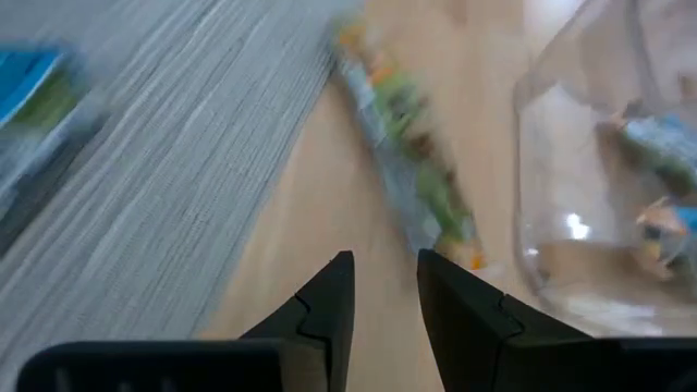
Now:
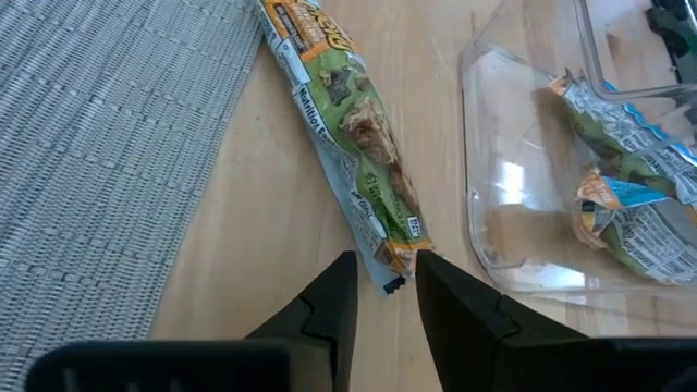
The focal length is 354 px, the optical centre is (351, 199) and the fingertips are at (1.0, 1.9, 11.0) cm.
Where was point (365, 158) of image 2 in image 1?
[423, 164]
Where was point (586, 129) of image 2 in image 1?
[652, 162]
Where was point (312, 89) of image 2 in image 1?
[377, 104]
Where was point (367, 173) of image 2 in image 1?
[423, 178]
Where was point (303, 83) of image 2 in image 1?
[369, 100]
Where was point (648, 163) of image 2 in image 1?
out of view
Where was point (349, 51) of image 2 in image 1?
[412, 75]
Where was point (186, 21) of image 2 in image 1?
[272, 51]
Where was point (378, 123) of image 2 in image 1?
[436, 136]
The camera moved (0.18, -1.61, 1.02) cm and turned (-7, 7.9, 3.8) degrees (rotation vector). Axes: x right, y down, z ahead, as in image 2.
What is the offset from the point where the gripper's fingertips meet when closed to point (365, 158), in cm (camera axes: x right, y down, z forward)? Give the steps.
Match in image 1: (423, 164)
Lens distortion: small
With the camera's turn undone = (423, 164) rotated by (7, -7.9, -3.8) degrees = (370, 117)
Shift in y = 117 - 158 = -41 px
Pixels from centre = 117 - 199 = -82 px
Depth = (focal length × move down - pixels from centre × move ahead) / shift = (354 × (-1.61) - (-82) × 1.02) / (-41) = (-569.94 - (-83.64)) / (-41) = -486.3 / (-41) = 11.9 cm
Right of the camera = (x - centre x) × depth / focal length = (365 - 351) × 11.9 / 354 = 0.5 cm
Down from the camera = (y - centre y) × depth / focal length = (158 - 199) × 11.9 / 354 = -1.4 cm
From the fingertips = (right, down, depth) - fingertips = (0.5, -1.4, 11.9) - (1.0, 1.9, 11.0) = (-0.5, -3.3, 0.9) cm
Would the fingertips close on that exact spot? no
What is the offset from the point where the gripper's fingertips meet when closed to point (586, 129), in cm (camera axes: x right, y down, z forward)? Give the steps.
Match in image 1: (652, 162)
Lens distortion: small
With the camera's turn undone = (652, 162) rotated by (7, -7.9, -3.8) degrees = (578, 106)
Shift in y = 106 - 129 = -23 px
Pixels from centre = 106 - 199 = -93 px
Depth = (focal length × move down - pixels from centre × move ahead) / shift = (354 × (-1.61) - (-93) × 1.02) / (-23) = (-569.94 - (-94.86)) / (-23) = -475.08 / (-23) = 20.7 cm
Right of the camera ≈ 13.9 cm
Down from the camera ≈ -4.2 cm
From the fingertips = (right, down, depth) - fingertips = (13.9, -4.2, 20.7) - (1.0, 1.9, 11.0) = (12.9, -6.1, 9.7) cm
Would the fingertips close on that exact spot? no
